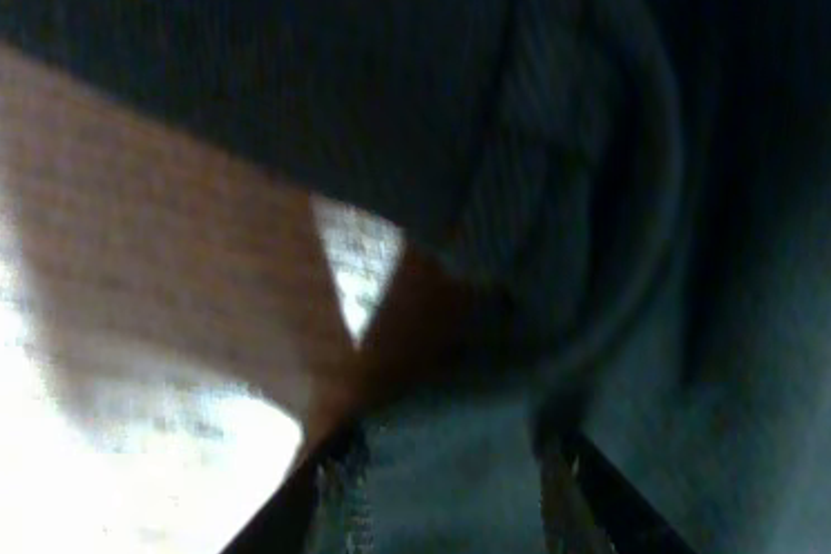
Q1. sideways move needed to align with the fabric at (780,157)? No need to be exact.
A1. Right by 0.04 m

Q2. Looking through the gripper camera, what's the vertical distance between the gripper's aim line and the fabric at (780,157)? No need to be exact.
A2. Up by 0.04 m

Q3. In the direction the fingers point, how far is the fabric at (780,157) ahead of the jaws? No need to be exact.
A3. Approximately 0.02 m

